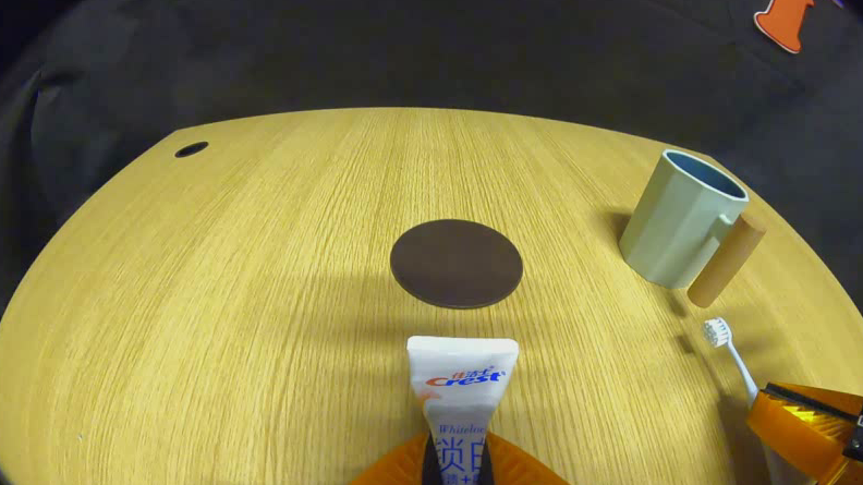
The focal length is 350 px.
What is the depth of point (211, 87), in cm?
39.7
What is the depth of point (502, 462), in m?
0.112
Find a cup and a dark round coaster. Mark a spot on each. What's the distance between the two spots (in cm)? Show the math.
Cup: pixel (691, 238), depth ~ 21.9 cm
Dark round coaster: pixel (453, 259), depth ~ 25.1 cm
Difference across the image ~ 18.1 cm
Depth difference = 25.1 - 21.9 = 3.2 cm
Distance = sqrt(difference across the image**2 + depth difference**2) = sqrt(18.1**2 + 3.2**2) = 18.4 cm
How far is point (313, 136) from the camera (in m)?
0.387
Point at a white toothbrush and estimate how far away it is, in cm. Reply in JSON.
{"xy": [715, 327], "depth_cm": 18.7}
